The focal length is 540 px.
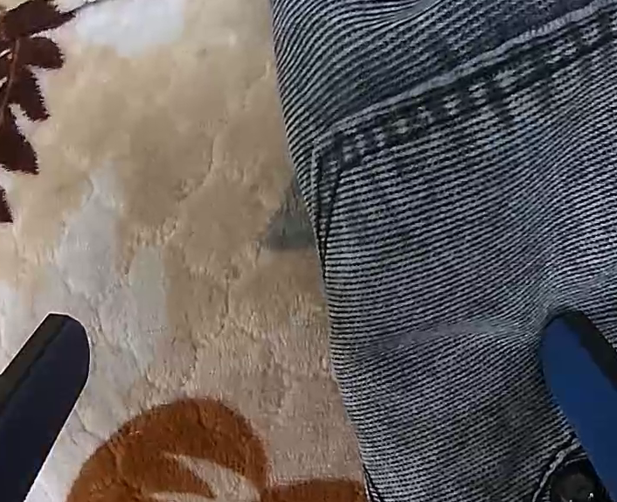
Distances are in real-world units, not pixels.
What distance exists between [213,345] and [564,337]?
9.0cm

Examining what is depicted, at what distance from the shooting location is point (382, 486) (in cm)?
11.7

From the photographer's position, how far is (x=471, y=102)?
0.294 feet

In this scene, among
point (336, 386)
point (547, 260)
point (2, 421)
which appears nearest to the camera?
point (2, 421)

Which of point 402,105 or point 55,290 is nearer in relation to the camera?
point 402,105

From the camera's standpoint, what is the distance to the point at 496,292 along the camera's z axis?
10.4 cm

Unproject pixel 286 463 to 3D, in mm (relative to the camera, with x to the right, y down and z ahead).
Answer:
(-6, 58, 137)

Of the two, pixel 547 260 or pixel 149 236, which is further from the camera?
pixel 149 236

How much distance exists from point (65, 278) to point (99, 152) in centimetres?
4.2

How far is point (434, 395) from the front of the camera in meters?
0.113

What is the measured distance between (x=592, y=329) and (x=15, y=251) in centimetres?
17.3

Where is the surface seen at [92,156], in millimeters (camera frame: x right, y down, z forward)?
(-70, -29, 162)

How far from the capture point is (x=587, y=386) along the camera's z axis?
0.295 feet

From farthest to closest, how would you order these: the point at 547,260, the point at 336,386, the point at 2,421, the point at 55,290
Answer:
the point at 55,290 → the point at 336,386 → the point at 547,260 → the point at 2,421

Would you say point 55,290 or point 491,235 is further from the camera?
point 55,290

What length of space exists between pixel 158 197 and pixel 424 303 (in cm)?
8.6

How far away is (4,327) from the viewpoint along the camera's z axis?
0.164 meters

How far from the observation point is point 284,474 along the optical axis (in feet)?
0.450

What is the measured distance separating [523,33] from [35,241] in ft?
0.516

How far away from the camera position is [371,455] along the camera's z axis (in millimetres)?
119

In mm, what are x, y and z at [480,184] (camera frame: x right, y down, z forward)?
(32, -12, 97)

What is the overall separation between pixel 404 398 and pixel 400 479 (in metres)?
0.021

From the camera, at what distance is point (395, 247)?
106 millimetres
